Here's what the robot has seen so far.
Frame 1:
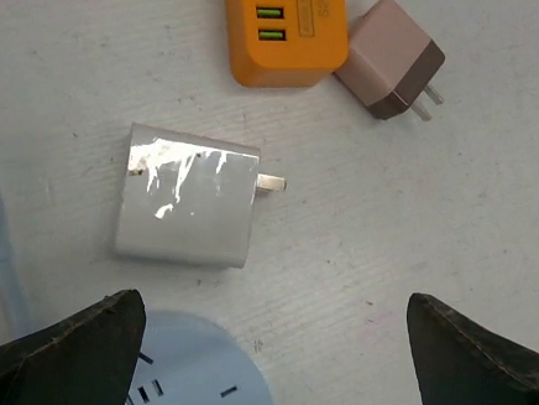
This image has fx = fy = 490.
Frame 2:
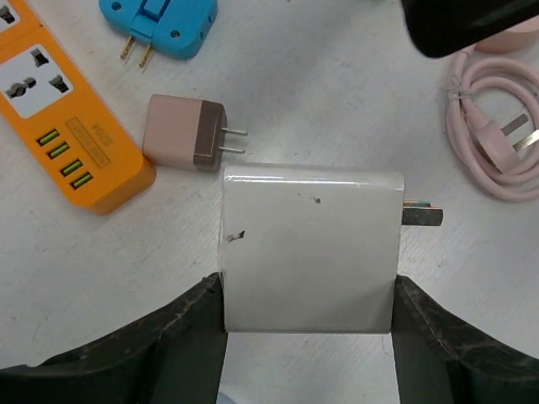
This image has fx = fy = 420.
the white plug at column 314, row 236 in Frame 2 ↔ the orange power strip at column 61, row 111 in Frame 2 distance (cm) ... 20.2
